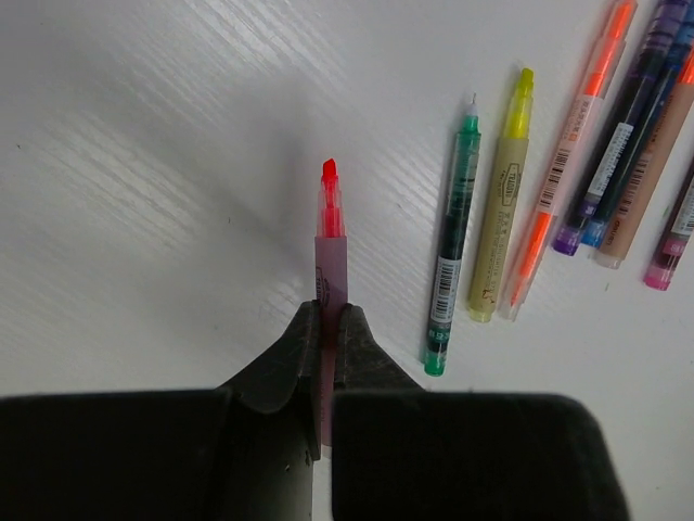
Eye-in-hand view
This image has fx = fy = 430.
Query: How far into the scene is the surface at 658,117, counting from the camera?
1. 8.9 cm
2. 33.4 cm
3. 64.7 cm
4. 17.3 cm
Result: 4. 17.3 cm
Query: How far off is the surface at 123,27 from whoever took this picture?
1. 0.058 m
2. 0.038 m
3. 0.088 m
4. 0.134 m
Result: 4. 0.134 m
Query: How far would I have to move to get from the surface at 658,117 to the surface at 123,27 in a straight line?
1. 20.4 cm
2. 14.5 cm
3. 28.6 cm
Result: 1. 20.4 cm
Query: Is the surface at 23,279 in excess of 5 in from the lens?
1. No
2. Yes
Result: 2. Yes
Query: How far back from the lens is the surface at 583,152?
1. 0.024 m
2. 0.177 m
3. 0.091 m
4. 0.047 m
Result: 2. 0.177 m
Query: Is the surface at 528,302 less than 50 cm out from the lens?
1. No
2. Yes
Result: 2. Yes
